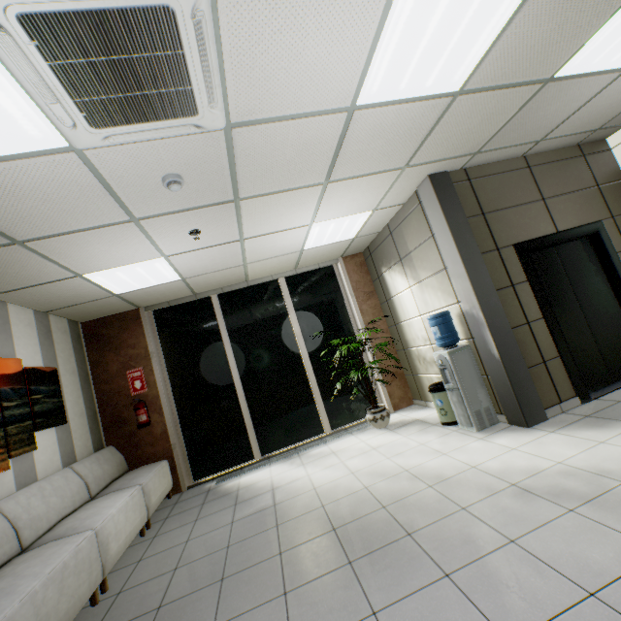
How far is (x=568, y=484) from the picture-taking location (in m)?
2.40

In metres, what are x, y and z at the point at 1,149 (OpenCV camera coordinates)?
(-1.90, -0.98, 1.90)

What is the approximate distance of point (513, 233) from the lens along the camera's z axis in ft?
13.4

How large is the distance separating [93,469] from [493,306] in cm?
576

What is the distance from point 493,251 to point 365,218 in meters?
1.85

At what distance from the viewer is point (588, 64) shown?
2.84 meters

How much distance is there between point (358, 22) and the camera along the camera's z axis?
182 cm

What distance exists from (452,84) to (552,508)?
10.9ft

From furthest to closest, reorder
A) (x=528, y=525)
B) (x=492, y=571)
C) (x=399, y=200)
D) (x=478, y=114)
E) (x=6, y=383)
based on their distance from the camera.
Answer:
(x=399, y=200), (x=6, y=383), (x=478, y=114), (x=528, y=525), (x=492, y=571)

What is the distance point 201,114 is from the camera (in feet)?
6.66

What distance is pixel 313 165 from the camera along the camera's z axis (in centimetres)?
305

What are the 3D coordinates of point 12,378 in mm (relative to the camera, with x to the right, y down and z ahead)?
(-3408, 781, 3547)

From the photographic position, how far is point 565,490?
2.34 m

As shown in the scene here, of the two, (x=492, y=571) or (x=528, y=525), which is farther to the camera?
(x=528, y=525)

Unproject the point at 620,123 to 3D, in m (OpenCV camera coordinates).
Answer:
(4.30, -2.59, 4.31)

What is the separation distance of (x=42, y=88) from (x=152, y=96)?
20.4 inches

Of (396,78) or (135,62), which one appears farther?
(396,78)

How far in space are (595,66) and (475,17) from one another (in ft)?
6.05

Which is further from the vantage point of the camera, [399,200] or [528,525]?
[399,200]

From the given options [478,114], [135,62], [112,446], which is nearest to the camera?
[135,62]

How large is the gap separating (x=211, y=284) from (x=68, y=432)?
299 centimetres

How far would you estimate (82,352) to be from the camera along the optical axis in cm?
531

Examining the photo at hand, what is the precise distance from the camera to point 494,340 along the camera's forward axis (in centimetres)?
371
